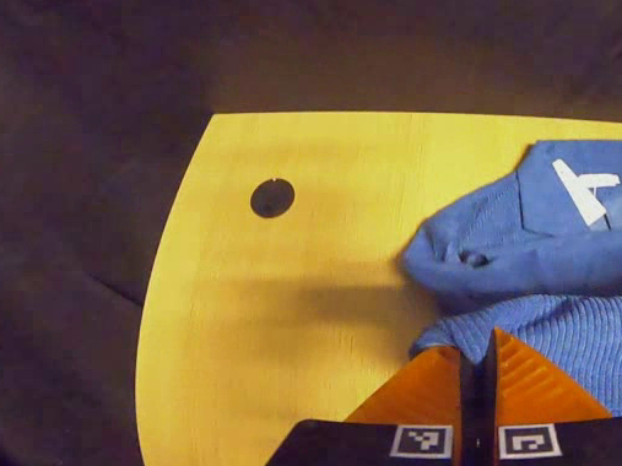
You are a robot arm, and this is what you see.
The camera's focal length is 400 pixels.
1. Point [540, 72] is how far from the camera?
355 mm
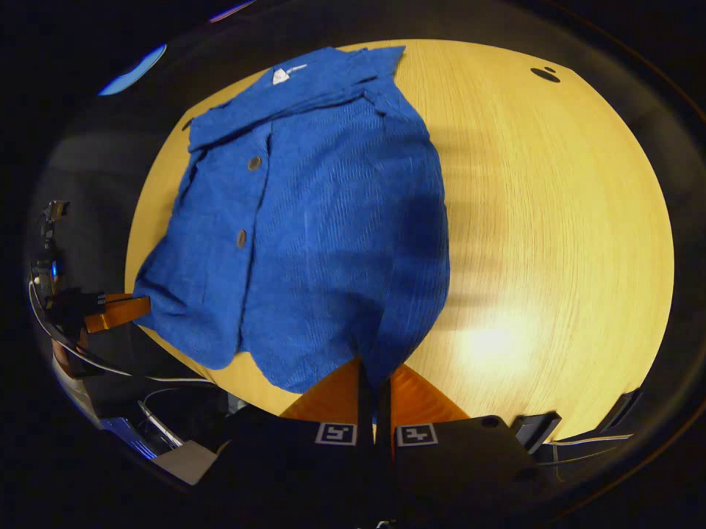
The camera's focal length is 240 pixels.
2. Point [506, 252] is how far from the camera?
170 mm
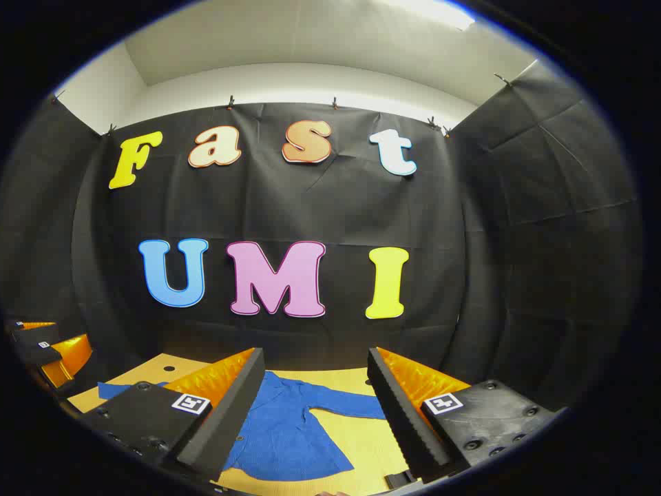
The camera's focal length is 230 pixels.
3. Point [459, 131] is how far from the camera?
858 mm
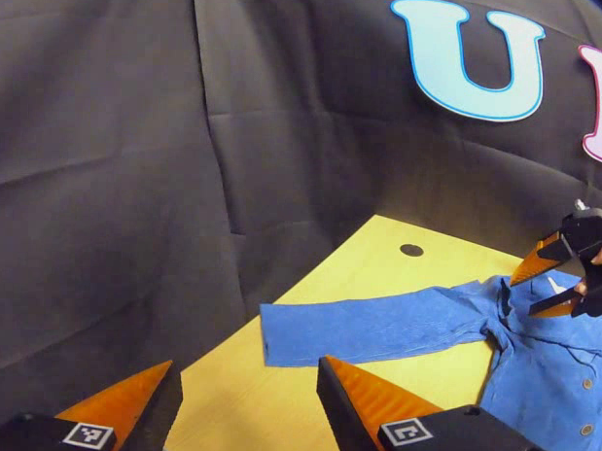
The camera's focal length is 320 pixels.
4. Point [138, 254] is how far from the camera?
608 mm
